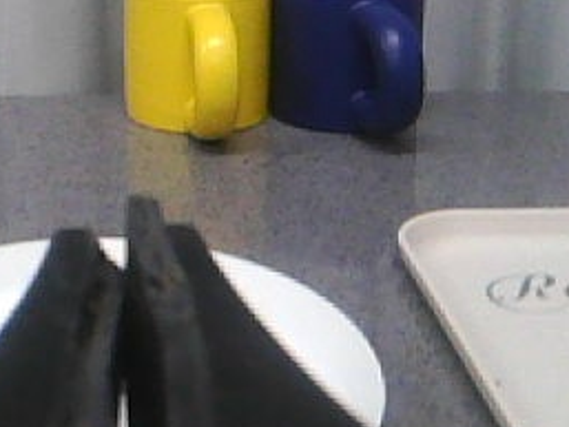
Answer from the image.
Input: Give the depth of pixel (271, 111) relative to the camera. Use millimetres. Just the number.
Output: 675
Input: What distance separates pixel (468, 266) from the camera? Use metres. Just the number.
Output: 0.476
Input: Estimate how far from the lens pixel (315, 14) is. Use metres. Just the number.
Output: 0.621
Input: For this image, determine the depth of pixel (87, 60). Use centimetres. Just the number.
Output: 71.3
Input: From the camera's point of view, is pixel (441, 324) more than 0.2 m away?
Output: yes
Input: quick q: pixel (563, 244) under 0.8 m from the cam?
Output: yes
